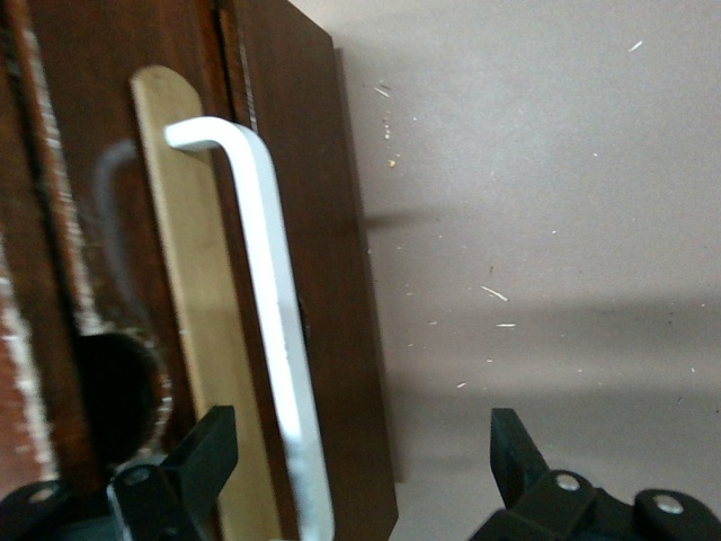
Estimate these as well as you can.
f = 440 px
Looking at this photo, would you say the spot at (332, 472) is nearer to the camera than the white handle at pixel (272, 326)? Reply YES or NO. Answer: NO.
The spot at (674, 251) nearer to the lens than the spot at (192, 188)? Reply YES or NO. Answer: NO.
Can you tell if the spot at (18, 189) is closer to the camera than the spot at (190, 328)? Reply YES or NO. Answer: YES.
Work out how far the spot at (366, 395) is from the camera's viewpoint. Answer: About 27.4 centimeters.
